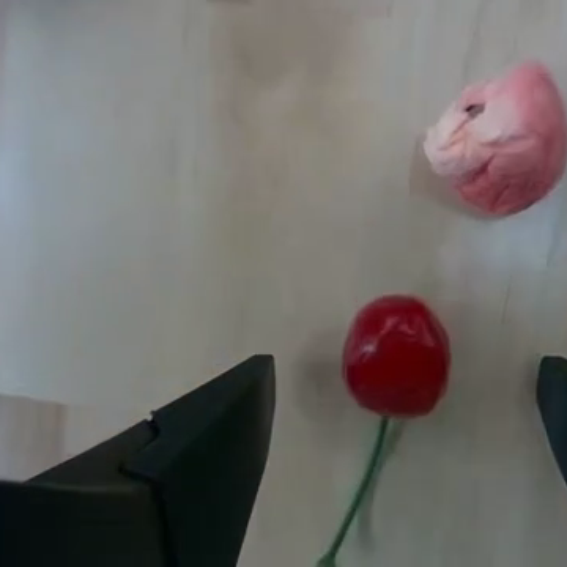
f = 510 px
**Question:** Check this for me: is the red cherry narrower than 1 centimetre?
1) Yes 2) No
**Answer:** 2

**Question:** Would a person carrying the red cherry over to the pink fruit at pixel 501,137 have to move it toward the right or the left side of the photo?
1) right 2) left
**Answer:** 1

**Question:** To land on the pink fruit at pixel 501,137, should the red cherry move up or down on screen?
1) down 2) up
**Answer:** 2

